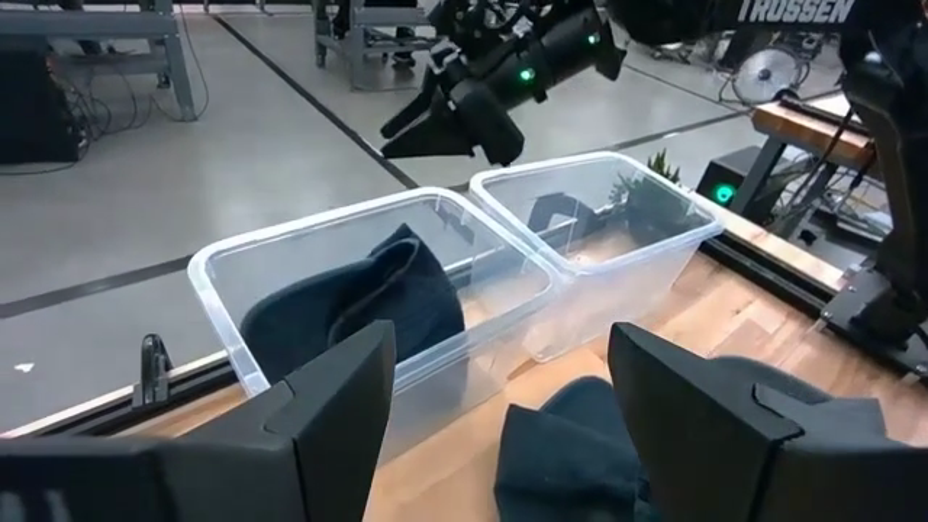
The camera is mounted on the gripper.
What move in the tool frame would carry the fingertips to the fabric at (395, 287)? left 0.079 meters; down 0.115 meters; forward 0.312 meters
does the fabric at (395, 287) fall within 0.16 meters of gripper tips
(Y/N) N
